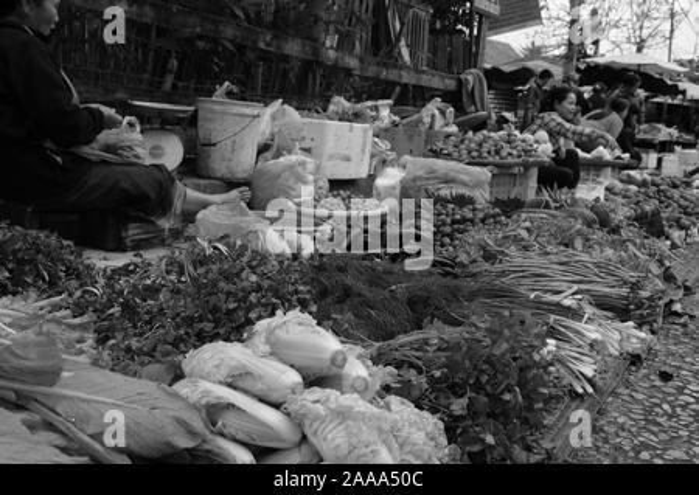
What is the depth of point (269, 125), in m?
6.127
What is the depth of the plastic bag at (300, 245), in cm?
453.5
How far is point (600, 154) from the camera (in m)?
10.762
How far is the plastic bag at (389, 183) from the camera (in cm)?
639.1
